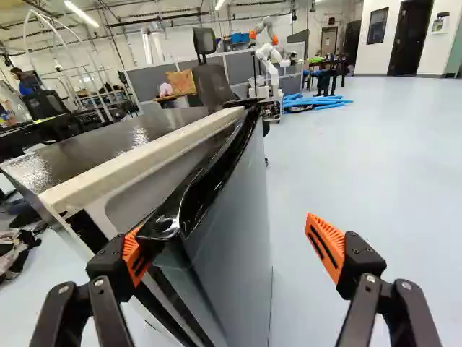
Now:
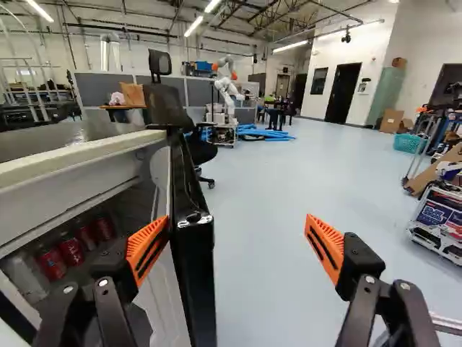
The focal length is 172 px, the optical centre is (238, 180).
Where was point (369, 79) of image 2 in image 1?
[448, 13]
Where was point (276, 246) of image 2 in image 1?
[347, 225]
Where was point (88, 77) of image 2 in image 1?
[139, 73]
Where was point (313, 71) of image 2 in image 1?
[369, 16]
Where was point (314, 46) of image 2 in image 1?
out of view
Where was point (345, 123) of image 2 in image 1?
[416, 74]
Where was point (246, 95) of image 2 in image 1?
[292, 59]
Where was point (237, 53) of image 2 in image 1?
[273, 14]
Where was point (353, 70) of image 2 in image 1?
[423, 5]
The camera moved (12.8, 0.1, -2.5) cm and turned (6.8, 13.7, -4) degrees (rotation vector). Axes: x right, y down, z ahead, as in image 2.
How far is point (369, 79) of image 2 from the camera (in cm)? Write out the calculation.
Same point in image 1: (448, 13)
Lens distortion: too large to triangulate
Depth by eye ~ 565.8 cm
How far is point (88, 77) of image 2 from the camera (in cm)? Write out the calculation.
Same point in image 1: (139, 73)
Lens distortion: small
With the camera's turn undone = (139, 73) rotated by (-6.8, -13.7, 4) degrees = (93, 75)
Disparity in x = 93 - 88 = 5 px, too small to triangulate
Depth by eye ~ 257.5 cm
